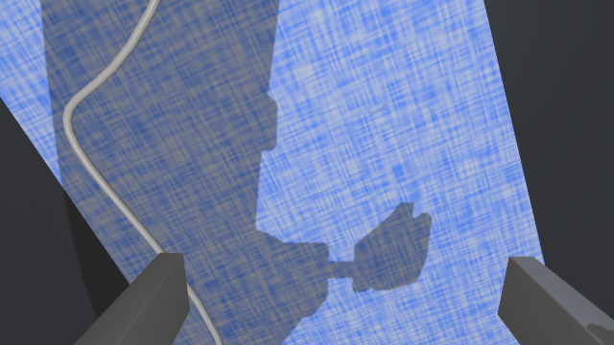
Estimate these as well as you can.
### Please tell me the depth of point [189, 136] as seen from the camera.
17.8cm.

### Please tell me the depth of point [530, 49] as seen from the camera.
17.0cm.

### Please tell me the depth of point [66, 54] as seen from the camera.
16.4cm.

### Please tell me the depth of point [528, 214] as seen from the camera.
19.7cm.

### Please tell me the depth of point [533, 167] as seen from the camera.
18.9cm.

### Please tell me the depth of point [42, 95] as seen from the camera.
17.0cm.

